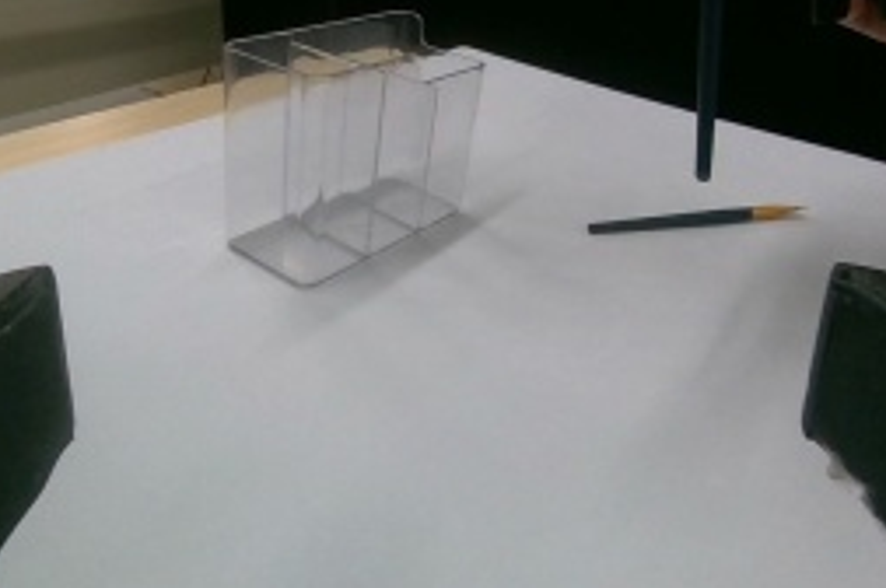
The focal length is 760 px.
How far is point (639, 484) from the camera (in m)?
0.259
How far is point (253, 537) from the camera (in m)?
0.227
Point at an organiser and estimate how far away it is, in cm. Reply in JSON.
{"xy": [355, 138], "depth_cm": 32.7}
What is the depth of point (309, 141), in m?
0.315
